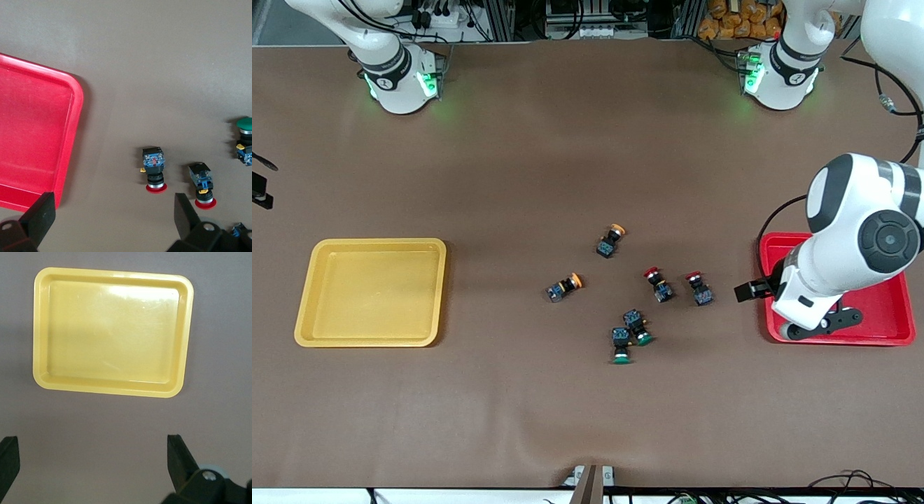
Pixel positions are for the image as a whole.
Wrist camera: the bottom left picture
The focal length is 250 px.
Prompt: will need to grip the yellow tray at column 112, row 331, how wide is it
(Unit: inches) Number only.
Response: 13.1

